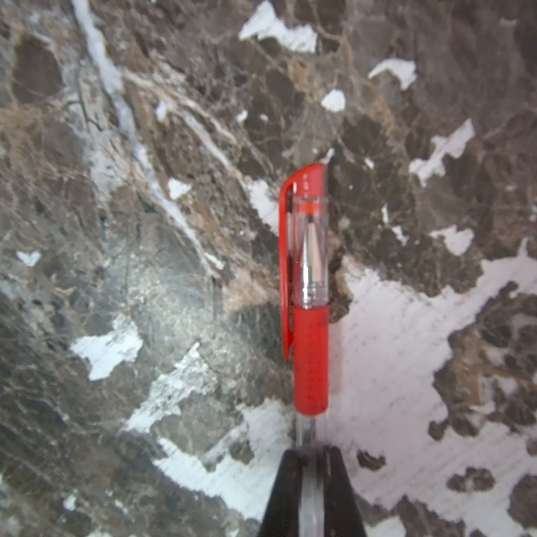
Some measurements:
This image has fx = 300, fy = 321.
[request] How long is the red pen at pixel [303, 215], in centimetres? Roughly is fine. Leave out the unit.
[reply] 7
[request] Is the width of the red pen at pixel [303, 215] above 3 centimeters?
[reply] no
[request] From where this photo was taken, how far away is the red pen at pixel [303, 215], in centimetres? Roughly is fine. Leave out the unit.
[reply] 8
